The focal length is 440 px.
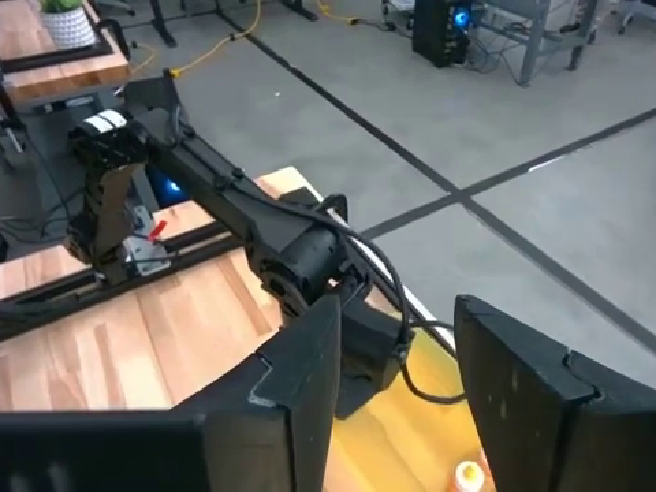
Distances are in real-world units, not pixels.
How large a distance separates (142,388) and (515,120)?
9.390 ft

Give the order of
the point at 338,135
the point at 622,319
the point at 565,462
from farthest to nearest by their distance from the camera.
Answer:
the point at 338,135, the point at 622,319, the point at 565,462

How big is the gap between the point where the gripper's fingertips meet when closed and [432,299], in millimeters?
1755

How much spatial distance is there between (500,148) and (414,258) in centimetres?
112.8

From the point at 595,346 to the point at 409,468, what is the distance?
54.62 inches

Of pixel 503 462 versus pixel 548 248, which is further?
pixel 548 248

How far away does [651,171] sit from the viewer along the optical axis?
2.376 metres

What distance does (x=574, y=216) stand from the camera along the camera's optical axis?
213.4 centimetres

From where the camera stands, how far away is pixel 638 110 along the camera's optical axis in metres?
2.896

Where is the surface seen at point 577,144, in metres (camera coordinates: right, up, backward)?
(1.542, 0.630, -2.621)

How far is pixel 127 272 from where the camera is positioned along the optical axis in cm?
77.1

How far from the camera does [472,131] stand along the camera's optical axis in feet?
9.095

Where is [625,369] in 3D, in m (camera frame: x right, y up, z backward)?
(1.071, -0.446, -1.515)

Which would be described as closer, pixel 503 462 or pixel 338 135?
pixel 503 462

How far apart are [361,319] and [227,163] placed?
192 millimetres

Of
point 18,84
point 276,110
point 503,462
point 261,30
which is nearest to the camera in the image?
point 503,462

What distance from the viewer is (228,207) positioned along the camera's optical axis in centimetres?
40.5

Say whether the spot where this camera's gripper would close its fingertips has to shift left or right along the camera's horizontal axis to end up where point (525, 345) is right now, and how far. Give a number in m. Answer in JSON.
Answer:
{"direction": "right", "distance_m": 0.017}

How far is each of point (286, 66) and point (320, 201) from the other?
3.127m

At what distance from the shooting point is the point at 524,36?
3178mm

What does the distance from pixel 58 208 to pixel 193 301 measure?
153.1 cm

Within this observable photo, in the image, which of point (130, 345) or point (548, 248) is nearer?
point (130, 345)

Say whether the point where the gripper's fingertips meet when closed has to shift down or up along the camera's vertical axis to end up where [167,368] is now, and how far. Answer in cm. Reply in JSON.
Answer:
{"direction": "down", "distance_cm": 16.0}

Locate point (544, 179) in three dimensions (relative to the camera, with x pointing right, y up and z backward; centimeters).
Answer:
(120.0, 36.7, -236.8)

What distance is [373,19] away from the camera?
14.522 ft

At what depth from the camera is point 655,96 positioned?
303.8 centimetres

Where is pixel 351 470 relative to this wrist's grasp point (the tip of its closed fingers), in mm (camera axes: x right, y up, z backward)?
(11, -257, -435)
